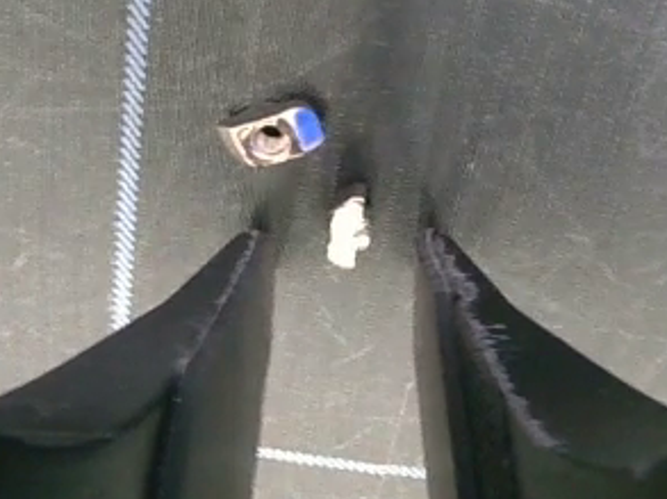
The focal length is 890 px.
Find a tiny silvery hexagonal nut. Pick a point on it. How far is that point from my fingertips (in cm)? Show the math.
Where the fingertips would meet: at (339, 261), depth ≈ 14.9 cm
Tiny silvery hexagonal nut: at (274, 133), depth ≈ 13.8 cm
Forward = object depth − fingertip depth = 13.8 − 14.9 = -1.1 cm
Right of the fingertips ≈ -1.0 cm
Down from the fingertips ≈ -2.1 cm
Total distance = √(forward² + right² + down²) = √((-1.1)² + (-1.0)² + (-2.1)²) = 2.6 cm
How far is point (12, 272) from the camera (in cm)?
15.5
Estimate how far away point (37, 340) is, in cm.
16.3
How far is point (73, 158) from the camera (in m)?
0.143
